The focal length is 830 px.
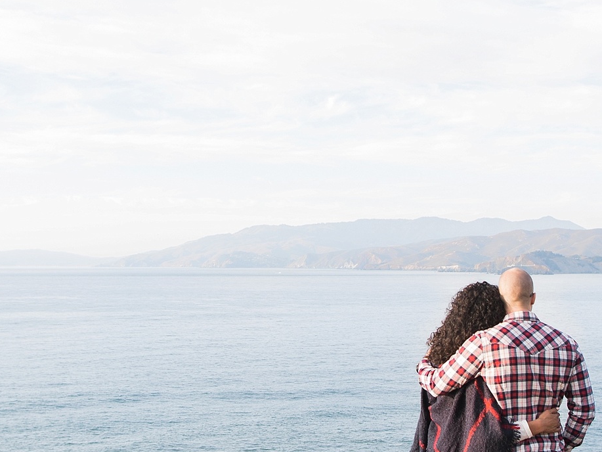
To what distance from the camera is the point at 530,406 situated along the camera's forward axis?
6.49 metres

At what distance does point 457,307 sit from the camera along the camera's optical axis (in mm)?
6828

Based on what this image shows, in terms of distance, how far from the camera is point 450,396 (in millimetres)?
6770

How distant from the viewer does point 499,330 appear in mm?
6493

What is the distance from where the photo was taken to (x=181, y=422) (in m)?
46.9

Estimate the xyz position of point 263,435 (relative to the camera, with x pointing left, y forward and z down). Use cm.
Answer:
(194, 4393, 1093)

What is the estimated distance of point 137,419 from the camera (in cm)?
4790

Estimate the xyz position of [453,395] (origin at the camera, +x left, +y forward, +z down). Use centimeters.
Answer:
(-123, 675, 137)

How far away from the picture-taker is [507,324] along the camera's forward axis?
6506 millimetres

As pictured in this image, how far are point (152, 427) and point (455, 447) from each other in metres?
41.1

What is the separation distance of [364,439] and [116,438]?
498 inches

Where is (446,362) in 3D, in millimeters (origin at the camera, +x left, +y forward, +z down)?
(-1163, 6737, 1103)

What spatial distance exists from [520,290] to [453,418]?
3.81ft

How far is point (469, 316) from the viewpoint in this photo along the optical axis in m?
6.73

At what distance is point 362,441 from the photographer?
139 ft
